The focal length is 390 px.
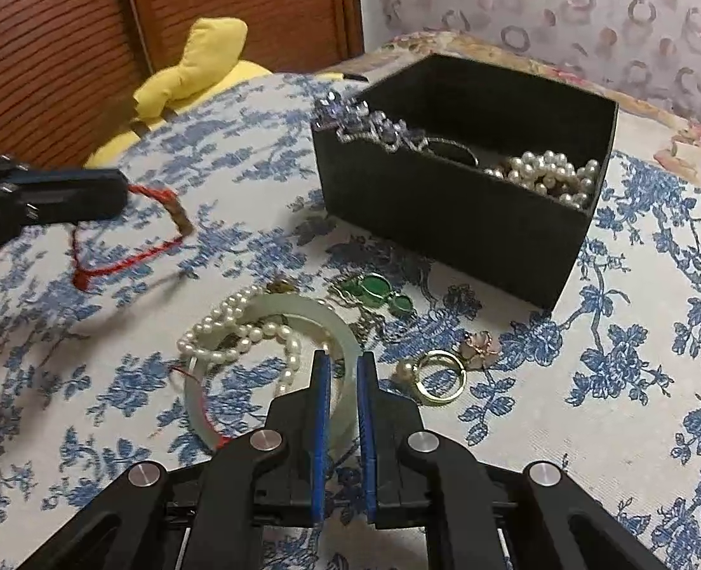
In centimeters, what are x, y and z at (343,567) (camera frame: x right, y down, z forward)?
(-0.2, 9.1, 10.3)

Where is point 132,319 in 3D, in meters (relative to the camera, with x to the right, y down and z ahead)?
(-0.111, 0.019, 0.178)

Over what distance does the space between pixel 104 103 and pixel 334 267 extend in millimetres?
815

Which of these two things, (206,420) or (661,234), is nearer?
(206,420)

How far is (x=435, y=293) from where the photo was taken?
171mm

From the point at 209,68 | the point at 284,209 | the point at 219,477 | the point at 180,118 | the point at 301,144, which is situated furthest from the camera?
the point at 209,68

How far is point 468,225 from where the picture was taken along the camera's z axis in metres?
0.153

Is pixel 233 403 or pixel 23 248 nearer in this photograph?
pixel 233 403

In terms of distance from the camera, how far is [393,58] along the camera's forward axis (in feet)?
3.550

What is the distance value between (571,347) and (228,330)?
0.146 meters

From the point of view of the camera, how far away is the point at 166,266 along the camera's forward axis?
0.659ft

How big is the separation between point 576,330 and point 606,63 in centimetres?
201.9

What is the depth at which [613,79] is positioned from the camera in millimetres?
1417

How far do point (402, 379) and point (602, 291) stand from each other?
107 millimetres

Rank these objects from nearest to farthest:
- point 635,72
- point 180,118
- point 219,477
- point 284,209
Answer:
1. point 219,477
2. point 284,209
3. point 180,118
4. point 635,72

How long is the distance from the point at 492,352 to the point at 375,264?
0.071 m

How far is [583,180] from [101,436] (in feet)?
0.841

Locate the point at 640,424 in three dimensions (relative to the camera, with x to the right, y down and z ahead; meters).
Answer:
(0.115, 0.057, 0.116)

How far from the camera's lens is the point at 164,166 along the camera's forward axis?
0.278 m

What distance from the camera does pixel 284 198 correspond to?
0.228 meters

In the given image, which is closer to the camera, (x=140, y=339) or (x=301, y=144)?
(x=140, y=339)

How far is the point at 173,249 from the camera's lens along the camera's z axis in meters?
0.210

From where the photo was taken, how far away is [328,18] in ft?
3.522
